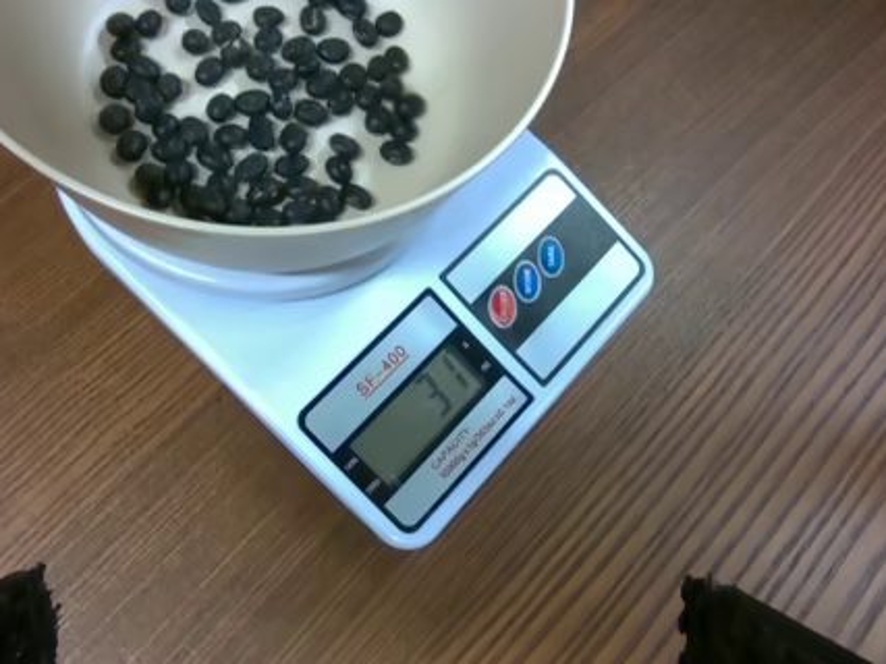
[request] Given the gripper's current pointing direction, how far ahead of the fingertips is the white scale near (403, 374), in centimetres?
[reply] 14.0 centimeters.
[request] Using the camera on the wrist, should the hand be nudged up or down to point right at the bowl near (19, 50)?
[reply] Up.
[request] Could you work out how far sideways the hand must move to line up with the bowl, in centimetres?
[reply] Left: 10.5 centimeters.
[request] Depth of the bowl from the viewer, in centimetres?
[reply] 19.2 centimeters.
